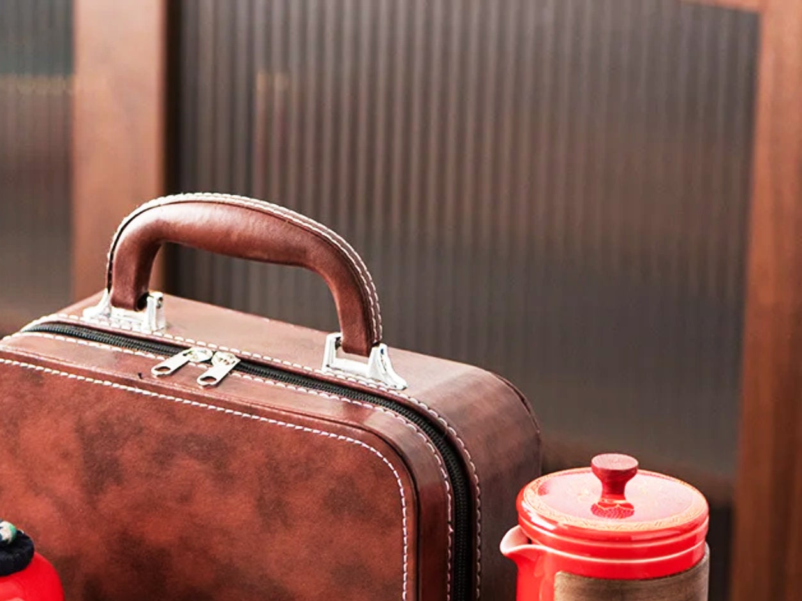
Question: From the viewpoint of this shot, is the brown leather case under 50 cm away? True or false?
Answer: false

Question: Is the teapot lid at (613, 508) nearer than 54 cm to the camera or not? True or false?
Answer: false

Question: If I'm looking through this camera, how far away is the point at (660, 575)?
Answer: About 104.7 cm from the camera.

